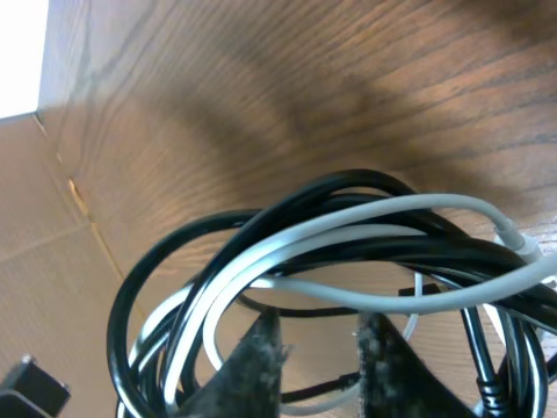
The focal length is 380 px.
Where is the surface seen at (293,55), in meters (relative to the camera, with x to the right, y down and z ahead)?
(0.009, -0.088, 0.215)

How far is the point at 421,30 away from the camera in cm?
15.6

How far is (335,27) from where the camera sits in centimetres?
18.7

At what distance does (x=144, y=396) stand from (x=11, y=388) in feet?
0.164

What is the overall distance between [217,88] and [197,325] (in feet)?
0.709

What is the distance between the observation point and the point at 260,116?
257 millimetres

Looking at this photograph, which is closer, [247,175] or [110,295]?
[247,175]

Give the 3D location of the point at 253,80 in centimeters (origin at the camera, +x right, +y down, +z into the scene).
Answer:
(-1.6, -8.4, 24.8)

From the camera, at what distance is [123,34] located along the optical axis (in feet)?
1.163

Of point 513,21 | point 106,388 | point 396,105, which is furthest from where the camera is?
point 106,388

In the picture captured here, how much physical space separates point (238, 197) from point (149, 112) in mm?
138

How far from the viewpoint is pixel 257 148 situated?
0.274 metres

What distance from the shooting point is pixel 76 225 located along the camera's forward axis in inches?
28.14

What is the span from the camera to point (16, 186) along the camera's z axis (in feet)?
2.230

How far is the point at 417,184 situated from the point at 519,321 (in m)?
0.104

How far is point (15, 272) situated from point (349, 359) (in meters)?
0.608

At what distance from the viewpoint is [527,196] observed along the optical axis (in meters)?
0.150

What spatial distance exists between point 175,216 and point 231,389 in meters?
0.387

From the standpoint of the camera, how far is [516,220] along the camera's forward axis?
0.156m

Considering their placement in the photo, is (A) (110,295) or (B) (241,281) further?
(A) (110,295)

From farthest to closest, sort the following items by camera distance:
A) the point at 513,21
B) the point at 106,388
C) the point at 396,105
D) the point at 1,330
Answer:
the point at 106,388, the point at 1,330, the point at 396,105, the point at 513,21

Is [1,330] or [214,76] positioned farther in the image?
[1,330]

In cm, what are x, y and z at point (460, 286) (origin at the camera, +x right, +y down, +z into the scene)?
(4.6, 2.0, 9.1)
